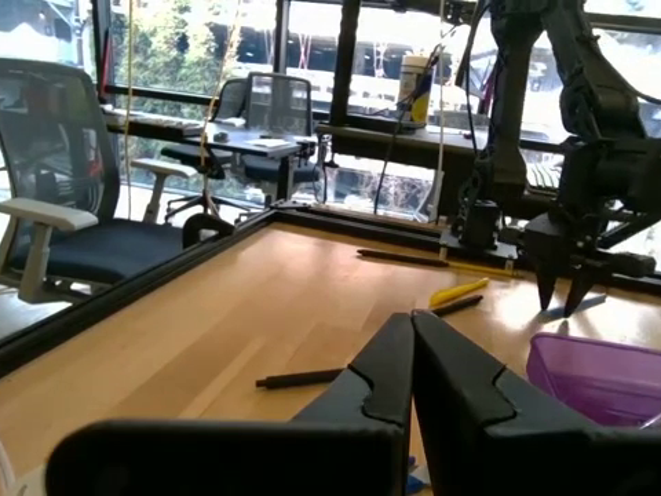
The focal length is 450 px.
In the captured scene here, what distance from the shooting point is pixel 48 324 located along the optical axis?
42.1cm

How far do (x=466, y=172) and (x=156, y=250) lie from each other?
1.081 meters

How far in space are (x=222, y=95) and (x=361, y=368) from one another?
3504 mm

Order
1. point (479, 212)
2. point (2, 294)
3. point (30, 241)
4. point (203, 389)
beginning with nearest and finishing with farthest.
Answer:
point (203, 389), point (479, 212), point (30, 241), point (2, 294)

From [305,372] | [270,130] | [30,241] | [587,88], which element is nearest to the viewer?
[305,372]

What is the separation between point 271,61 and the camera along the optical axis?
345.0 cm

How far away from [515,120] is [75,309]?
637mm

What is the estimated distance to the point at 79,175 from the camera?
1.665m

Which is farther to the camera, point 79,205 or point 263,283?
point 79,205

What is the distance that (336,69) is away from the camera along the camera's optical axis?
1137 millimetres

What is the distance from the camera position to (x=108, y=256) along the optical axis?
148.7 centimetres

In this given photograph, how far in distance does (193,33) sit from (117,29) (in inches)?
24.84

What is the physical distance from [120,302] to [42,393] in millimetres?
148

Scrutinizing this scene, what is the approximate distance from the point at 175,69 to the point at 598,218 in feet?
11.883

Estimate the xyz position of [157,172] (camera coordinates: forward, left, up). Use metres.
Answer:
(1.865, 0.703, 0.306)

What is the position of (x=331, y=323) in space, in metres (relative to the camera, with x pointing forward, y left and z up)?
(0.506, -0.002, -0.085)

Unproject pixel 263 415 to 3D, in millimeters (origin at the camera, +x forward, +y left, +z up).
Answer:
(354, 52, -133)

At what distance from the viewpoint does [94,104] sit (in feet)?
5.888

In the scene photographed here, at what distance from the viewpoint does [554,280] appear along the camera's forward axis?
22.52 inches

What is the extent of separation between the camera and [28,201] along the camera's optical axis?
4.298ft

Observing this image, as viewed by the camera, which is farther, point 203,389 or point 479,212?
point 479,212

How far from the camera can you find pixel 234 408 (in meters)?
0.358
